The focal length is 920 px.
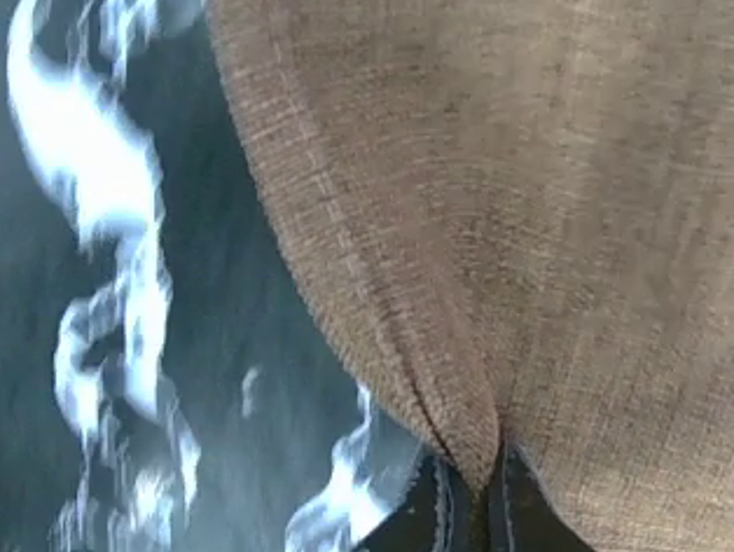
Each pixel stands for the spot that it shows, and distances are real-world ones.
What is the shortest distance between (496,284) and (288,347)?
0.122 feet

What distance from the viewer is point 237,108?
0.438ft

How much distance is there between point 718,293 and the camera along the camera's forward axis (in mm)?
125

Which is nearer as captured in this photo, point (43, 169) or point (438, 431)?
point (438, 431)

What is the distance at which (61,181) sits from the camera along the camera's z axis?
5.79 inches

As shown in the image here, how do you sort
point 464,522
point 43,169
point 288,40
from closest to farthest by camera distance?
1. point 464,522
2. point 288,40
3. point 43,169

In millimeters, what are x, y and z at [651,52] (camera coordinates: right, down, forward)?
(37, -29, 116)

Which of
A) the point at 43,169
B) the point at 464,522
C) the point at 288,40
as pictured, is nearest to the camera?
the point at 464,522

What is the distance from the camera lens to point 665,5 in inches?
4.47

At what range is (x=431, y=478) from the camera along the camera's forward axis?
12.2 centimetres

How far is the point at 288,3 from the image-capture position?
12.4 cm

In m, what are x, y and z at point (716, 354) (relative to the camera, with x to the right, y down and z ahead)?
(0.051, 0.011, 0.128)

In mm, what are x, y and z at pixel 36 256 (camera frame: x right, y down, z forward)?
(-52, -3, 153)

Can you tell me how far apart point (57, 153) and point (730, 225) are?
0.325 feet

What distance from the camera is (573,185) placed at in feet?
0.411

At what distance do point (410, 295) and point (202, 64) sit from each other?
4.4 cm

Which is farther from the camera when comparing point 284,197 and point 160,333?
point 160,333

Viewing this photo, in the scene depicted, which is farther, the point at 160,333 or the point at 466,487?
the point at 160,333

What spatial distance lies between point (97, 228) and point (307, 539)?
64mm

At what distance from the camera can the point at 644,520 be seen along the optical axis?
0.139 meters

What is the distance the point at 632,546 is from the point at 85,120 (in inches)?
4.19

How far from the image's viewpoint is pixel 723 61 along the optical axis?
4.49 inches
